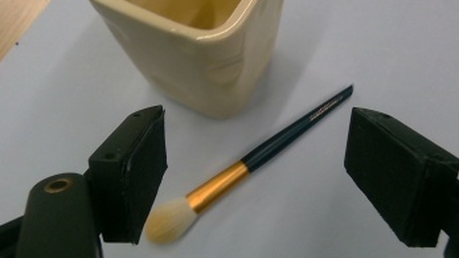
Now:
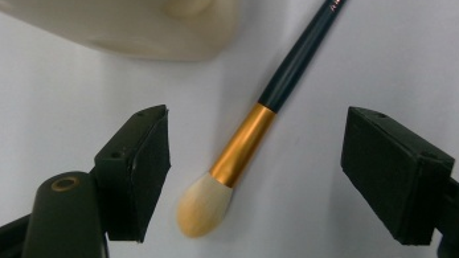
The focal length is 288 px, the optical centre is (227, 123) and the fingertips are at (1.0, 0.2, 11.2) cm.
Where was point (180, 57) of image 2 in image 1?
[200, 108]
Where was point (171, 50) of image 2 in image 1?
[197, 100]
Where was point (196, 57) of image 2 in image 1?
[211, 113]
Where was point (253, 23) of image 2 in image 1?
[257, 107]
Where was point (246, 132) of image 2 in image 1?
[223, 178]
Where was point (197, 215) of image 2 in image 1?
[163, 223]
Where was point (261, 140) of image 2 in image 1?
[232, 188]
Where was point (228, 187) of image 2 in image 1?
[195, 212]
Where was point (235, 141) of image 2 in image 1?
[213, 181]
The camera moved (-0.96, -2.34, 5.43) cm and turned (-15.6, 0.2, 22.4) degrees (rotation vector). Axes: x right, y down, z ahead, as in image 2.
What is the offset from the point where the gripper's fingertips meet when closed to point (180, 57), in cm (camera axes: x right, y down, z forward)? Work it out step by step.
Same point in image 1: (200, 108)
Lens distortion: small
With the camera's turn undone = (200, 108) rotated by (15.6, -0.2, -22.4) degrees = (178, 41)
Disparity in y = 41 - 57 = -16 px
Pixels from centre = 41 - 123 = -82 px
Depth = (focal length * move down - pixels from centre * move ahead) / disparity = (288 * (-2.34) - (-82) * 5.43) / (-16) = (-673.92 - (-445.26)) / (-16) = -228.66 / (-16) = 14.3 cm
Right of the camera = (x - centre x) * depth / focal length = (180 - 227) * 14.3 / 288 = -2.3 cm
Down from the camera = (y - centre y) * depth / focal length = (57 - 123) * 14.3 / 288 = -3.3 cm
From the fingertips = (right, down, depth) - fingertips = (-2.3, -3.3, 14.3) - (1.0, 0.2, 11.2) = (-3.3, -3.5, 3.1) cm
Between the fingers? no
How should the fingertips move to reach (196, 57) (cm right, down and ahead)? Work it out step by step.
Same point in image 1: (211, 113)
Lens distortion: small
With the camera's turn undone = (211, 113) rotated by (15.6, -0.2, -22.4) degrees = (191, 41)
Disparity in y = 41 - 57 = -16 px
Pixels from centre = 41 - 123 = -82 px
Depth = (focal length * move down - pixels from centre * move ahead) / disparity = (288 * (-2.34) - (-82) * 5.43) / (-16) = (-673.92 - (-445.26)) / (-16) = -228.66 / (-16) = 14.3 cm
Right of the camera = (x - centre x) * depth / focal length = (196 - 227) * 14.3 / 288 = -1.5 cm
Down from the camera = (y - centre y) * depth / focal length = (57 - 123) * 14.3 / 288 = -3.3 cm
From the fingertips = (right, down, depth) - fingertips = (-1.5, -3.3, 14.3) - (1.0, 0.2, 11.2) = (-2.5, -3.5, 3.1) cm
Between the fingers? no
